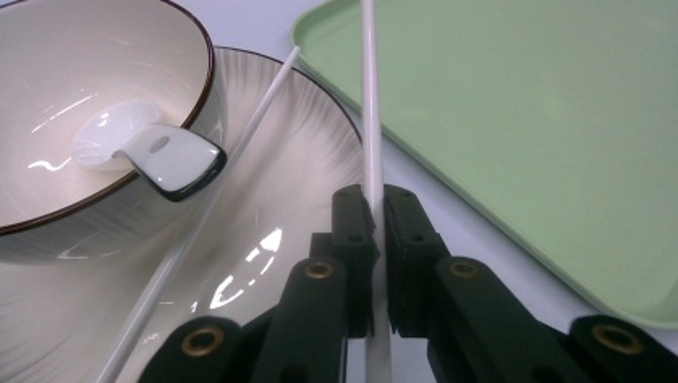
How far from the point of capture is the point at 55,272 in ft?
0.499

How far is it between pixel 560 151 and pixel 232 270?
0.191m

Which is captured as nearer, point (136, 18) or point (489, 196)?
point (136, 18)

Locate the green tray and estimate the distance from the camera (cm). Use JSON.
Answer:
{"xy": [521, 120], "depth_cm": 21.2}

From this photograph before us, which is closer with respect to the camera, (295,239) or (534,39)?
(295,239)

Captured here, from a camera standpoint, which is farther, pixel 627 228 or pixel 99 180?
pixel 627 228

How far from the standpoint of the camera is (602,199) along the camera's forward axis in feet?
0.616

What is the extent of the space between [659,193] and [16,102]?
321mm

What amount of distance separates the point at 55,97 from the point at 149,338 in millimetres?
118

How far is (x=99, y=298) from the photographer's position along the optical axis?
0.148m

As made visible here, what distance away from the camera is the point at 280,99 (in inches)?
7.59

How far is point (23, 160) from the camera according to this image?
5.97 inches

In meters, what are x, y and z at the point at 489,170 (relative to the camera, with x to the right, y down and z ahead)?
(0.083, -0.012, 0.193)

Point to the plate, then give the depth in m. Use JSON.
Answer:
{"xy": [303, 136], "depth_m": 0.187}

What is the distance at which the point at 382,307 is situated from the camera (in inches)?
3.16

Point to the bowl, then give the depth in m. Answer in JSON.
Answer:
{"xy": [44, 96], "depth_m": 0.158}

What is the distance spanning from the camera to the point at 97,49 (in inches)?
6.30

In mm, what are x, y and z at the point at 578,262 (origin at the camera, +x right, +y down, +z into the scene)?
(116, 34, 169)

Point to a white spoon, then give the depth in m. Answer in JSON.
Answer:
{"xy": [149, 147], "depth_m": 0.091}

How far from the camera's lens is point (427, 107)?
0.214 metres

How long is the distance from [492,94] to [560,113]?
42 millimetres
